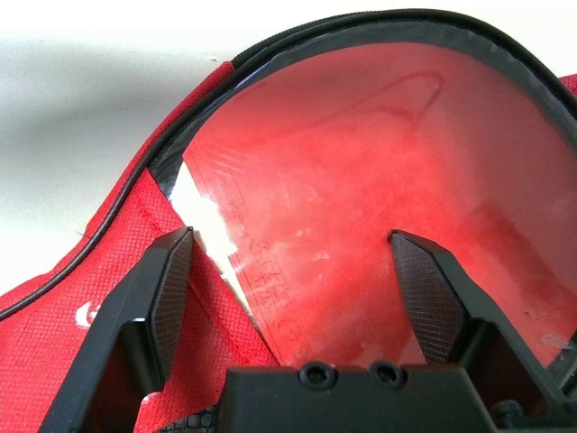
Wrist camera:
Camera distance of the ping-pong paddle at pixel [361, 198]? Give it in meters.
That's 0.139 m.
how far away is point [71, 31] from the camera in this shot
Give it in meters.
I'd say 0.154 m.
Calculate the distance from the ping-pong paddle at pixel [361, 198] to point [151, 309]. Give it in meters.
That's roughly 0.088 m.
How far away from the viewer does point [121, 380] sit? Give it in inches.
Its depth is about 3.0 in.
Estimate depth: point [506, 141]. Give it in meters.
About 0.153 m.
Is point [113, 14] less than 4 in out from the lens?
no
